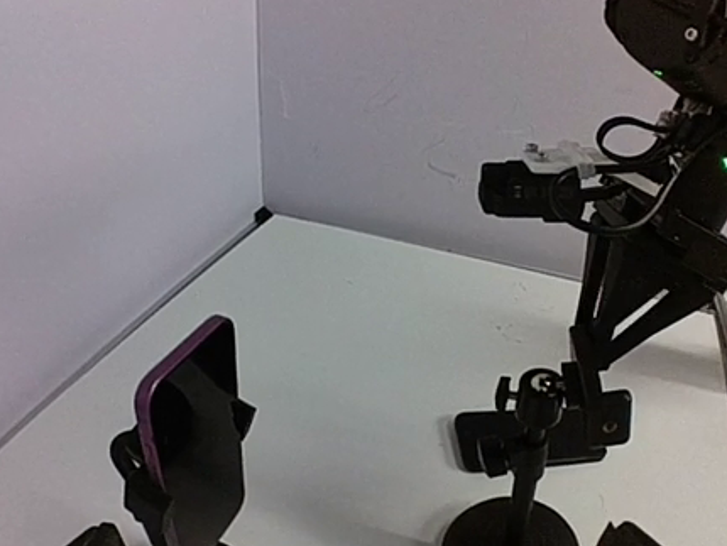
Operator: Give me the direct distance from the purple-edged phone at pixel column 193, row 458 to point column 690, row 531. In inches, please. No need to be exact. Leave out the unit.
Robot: 17
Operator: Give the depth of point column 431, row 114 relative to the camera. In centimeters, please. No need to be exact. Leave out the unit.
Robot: 80
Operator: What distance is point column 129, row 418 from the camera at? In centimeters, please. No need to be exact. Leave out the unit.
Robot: 54
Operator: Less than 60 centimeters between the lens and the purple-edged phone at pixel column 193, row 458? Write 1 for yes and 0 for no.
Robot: 1
